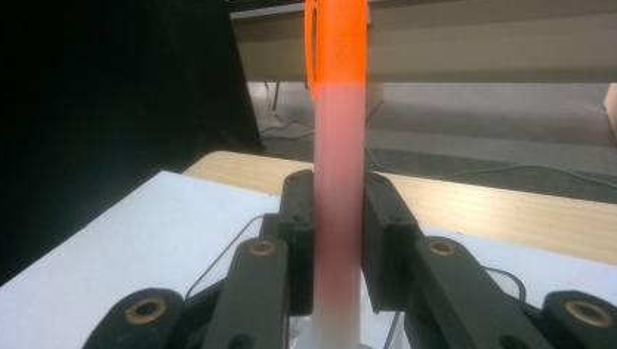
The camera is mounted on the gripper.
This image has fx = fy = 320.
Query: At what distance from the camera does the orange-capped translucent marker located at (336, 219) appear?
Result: 89 mm
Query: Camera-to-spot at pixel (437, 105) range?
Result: 2009 mm
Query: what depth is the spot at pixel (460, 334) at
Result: 49 mm
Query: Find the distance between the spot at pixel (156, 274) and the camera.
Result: 298 mm
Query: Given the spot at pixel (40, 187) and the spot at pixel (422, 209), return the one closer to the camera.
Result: The spot at pixel (422, 209)
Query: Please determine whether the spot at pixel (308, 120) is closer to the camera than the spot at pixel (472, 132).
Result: No
